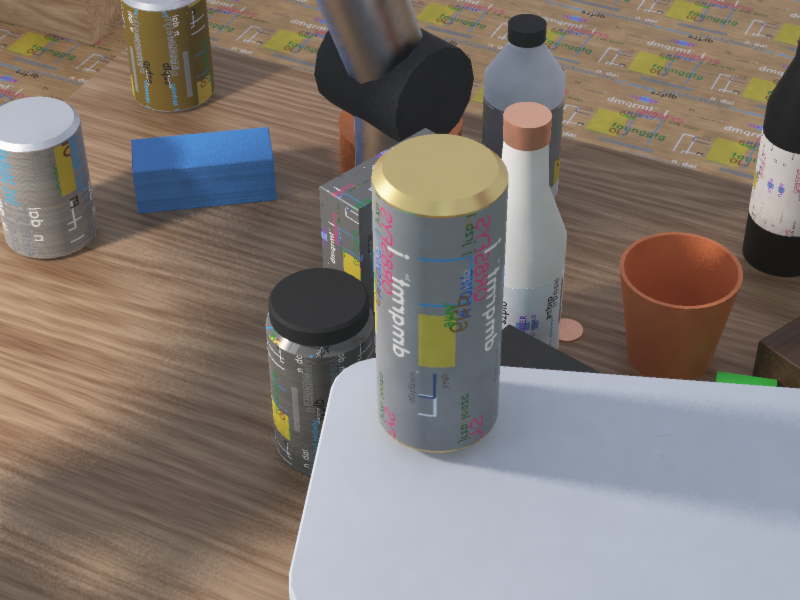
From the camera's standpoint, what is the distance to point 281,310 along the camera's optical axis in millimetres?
969

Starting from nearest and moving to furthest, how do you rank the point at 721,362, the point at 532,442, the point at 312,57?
the point at 532,442 < the point at 721,362 < the point at 312,57

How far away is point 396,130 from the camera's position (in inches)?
43.09

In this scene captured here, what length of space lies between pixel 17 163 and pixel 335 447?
0.584 m

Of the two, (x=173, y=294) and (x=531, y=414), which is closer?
(x=531, y=414)

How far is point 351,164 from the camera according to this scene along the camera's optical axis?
1277 mm

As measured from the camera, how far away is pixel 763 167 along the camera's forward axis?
1.158 m

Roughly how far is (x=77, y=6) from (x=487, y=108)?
2.199 metres

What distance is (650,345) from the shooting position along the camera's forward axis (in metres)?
1.087

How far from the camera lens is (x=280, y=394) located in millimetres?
1002

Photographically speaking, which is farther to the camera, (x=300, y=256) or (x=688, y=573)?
(x=300, y=256)

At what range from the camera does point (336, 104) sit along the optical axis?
1.148 meters

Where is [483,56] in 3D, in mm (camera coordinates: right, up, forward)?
(176, 513, 3252)

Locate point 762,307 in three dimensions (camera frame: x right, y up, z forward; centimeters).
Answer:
(27.6, -0.6, 117.4)

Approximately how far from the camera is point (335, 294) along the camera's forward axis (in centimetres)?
98.0

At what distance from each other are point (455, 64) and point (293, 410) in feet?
0.931

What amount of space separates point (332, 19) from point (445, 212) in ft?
1.648
